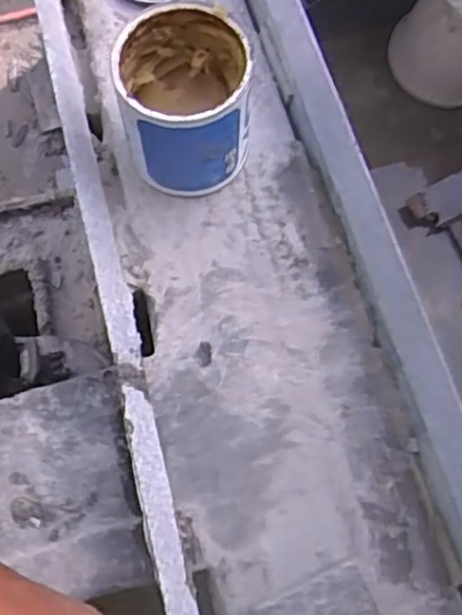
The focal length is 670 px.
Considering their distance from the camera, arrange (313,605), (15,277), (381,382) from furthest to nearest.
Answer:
(15,277) > (381,382) > (313,605)

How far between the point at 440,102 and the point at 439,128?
0.286 ft

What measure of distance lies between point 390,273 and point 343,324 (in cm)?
5.5

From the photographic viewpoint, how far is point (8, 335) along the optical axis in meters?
1.079

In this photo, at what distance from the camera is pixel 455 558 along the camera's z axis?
1.678 feet

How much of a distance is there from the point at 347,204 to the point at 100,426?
25.7 cm

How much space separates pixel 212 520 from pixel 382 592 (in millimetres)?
123

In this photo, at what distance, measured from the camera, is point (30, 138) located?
1.784 m

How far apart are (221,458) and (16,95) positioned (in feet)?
5.225

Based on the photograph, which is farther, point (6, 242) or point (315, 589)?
point (6, 242)

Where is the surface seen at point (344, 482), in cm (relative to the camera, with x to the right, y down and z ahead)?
(8.0, 12.3, 51.3)

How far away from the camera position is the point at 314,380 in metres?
0.527

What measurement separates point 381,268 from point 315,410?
4.61 inches

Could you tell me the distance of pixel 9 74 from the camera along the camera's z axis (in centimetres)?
182.8

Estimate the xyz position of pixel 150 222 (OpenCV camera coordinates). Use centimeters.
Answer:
(-6.7, -7.0, 55.0)

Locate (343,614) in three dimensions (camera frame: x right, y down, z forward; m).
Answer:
(0.072, 0.196, 0.476)

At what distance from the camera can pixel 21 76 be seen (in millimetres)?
1812

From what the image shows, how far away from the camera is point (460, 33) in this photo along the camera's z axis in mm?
1610

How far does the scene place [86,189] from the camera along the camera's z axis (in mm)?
513

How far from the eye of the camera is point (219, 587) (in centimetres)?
49.1

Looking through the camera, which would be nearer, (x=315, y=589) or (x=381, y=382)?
(x=315, y=589)

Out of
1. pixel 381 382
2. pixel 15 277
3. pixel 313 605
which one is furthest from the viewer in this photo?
pixel 15 277

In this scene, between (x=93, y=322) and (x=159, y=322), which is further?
(x=93, y=322)
